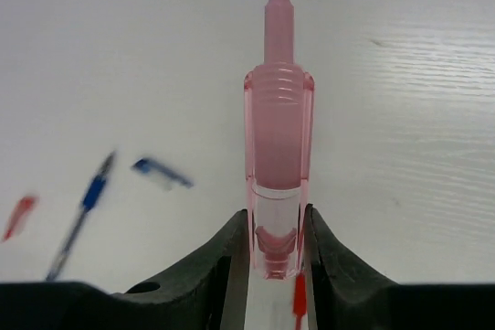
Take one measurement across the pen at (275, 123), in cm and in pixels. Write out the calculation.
True size: about 2.6 cm
Opposite edges: (245, 123), (311, 123)
Apparent size = 311 - 245 = 66 px
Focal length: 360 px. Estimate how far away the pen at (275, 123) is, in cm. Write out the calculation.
Depth = focal length * true size / apparent size = 360 * 2.6 / 66 = 14.2 cm
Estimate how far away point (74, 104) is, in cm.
29.5
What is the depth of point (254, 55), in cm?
25.8
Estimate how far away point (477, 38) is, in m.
0.226
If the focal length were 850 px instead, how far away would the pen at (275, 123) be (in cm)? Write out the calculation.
Depth = focal length * true size / apparent size = 850 * 2.6 / 66 = 33.5 cm
